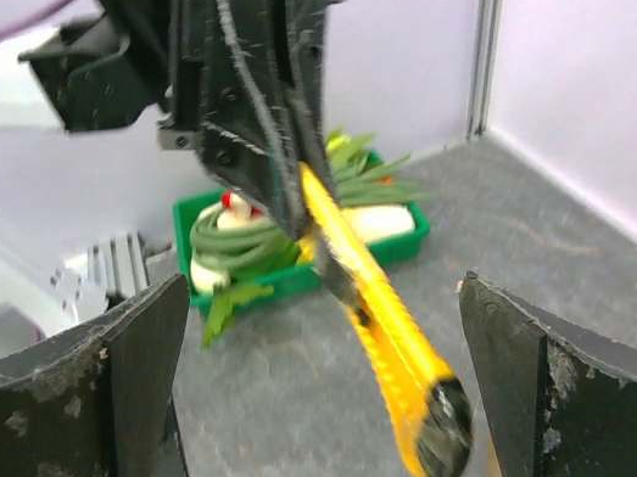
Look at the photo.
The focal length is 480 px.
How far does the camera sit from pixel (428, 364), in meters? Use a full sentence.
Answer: From where the picture was taken, pixel (428, 364) is about 0.125 meters away.
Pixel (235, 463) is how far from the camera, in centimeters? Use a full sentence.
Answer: The range from the camera to pixel (235, 463) is 55.0 centimeters.
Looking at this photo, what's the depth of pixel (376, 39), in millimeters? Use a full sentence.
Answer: In camera coordinates, pixel (376, 39) has a depth of 813 millimeters.
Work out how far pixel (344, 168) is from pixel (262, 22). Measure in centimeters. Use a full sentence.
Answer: Measured point to point, pixel (344, 168) and pixel (262, 22) are 55.7 centimeters apart.
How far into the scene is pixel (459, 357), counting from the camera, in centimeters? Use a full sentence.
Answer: The distance between the lens and pixel (459, 357) is 60.9 centimeters.
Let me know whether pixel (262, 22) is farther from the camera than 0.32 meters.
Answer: nope
